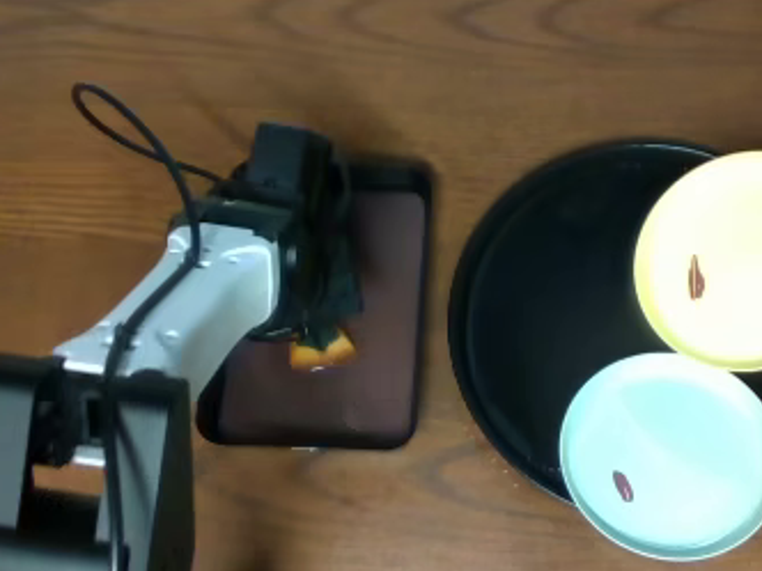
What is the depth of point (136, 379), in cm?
47.6
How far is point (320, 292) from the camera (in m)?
0.801
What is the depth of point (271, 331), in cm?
83.7
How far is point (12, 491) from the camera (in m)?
0.467
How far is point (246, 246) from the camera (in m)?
0.621
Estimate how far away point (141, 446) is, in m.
0.462
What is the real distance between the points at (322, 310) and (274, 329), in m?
0.041
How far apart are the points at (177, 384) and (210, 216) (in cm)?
20.2
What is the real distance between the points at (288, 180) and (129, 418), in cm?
29.7
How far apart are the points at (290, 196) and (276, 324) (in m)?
0.148
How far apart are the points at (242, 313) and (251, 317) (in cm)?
1.6
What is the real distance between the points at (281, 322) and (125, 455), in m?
0.378
